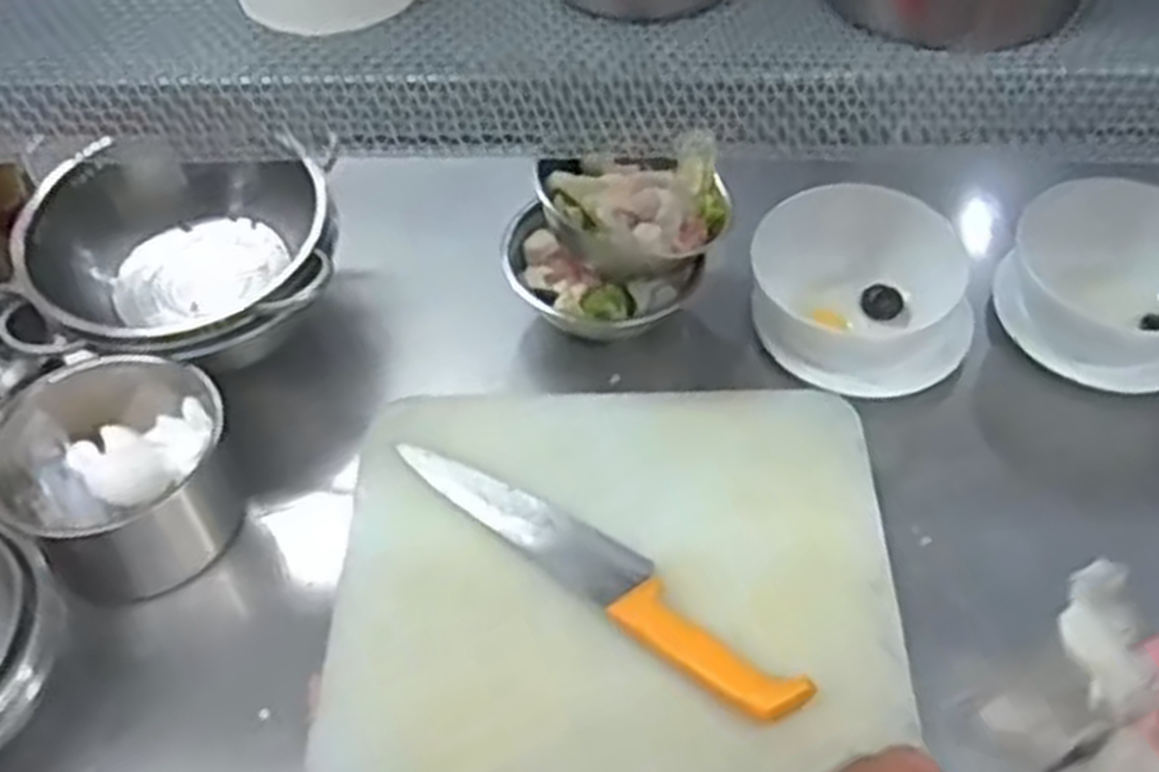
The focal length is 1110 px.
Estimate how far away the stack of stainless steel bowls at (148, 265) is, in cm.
91.1
